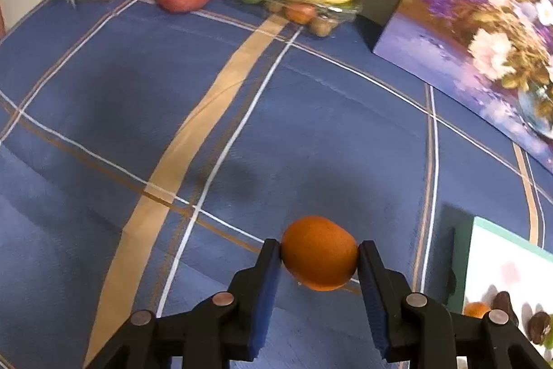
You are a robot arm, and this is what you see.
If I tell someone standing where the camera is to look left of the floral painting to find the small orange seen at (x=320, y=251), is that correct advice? yes
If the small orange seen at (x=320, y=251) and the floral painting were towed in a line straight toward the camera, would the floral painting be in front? no
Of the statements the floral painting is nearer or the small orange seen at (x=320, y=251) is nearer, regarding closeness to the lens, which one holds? the small orange is nearer
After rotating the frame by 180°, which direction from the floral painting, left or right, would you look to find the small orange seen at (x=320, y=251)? right
